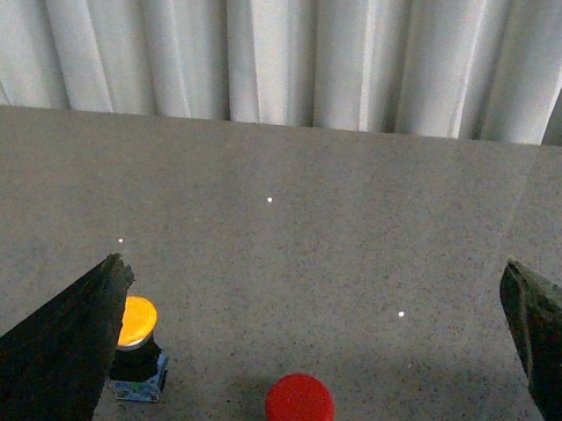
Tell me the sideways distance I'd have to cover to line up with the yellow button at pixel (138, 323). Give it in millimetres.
94 mm to the left.

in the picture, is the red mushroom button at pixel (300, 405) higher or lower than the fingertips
Lower.

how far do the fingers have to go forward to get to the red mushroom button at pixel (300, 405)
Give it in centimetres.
Approx. 8.2 cm.

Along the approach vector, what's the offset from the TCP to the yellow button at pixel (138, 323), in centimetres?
Approx. 13.6 cm.

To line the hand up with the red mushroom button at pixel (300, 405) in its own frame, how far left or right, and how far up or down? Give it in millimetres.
9 mm to the right and 172 mm down.

